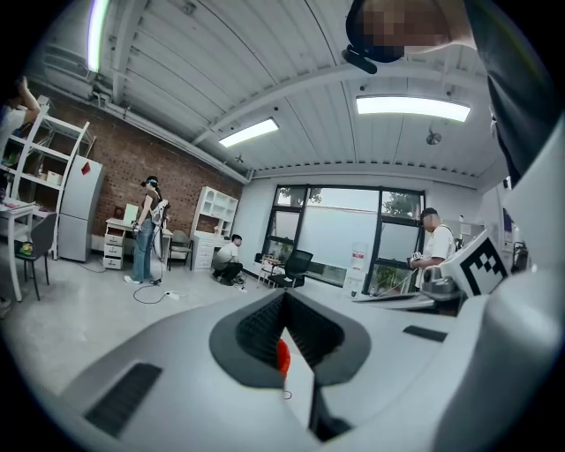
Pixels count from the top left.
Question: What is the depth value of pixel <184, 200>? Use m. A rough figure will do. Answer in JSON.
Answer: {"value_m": 2.5}

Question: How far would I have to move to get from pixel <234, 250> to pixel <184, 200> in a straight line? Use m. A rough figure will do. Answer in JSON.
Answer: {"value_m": 1.6}

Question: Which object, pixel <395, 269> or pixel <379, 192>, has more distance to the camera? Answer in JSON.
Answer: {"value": "pixel <379, 192>"}

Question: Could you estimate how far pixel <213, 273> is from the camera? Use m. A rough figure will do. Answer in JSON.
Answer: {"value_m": 2.4}

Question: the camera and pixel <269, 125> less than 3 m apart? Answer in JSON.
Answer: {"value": true}

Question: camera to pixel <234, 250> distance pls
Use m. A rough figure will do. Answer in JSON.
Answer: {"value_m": 2.4}

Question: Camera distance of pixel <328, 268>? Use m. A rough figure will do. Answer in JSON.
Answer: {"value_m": 2.6}

